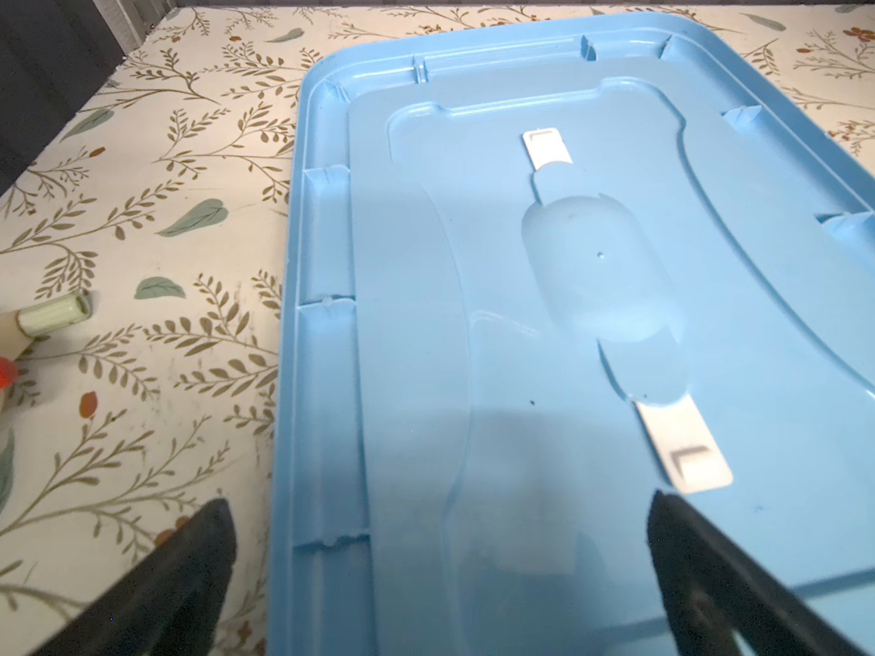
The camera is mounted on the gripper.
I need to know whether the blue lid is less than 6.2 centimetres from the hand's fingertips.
nope
